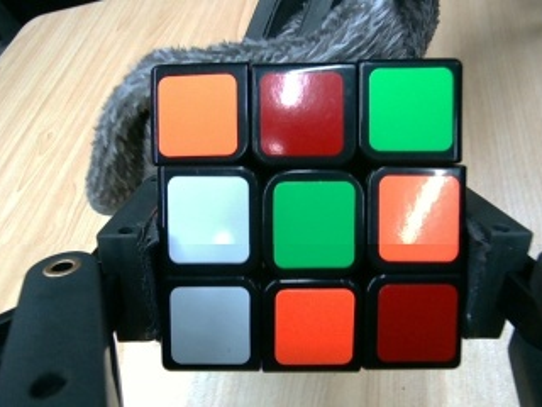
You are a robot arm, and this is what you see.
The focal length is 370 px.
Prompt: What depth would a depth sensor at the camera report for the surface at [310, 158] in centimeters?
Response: 7.4

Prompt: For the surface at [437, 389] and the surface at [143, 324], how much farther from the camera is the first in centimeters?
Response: 7.9

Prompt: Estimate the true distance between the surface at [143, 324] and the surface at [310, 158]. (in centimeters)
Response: 4.9

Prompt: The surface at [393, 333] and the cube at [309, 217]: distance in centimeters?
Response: 3.0

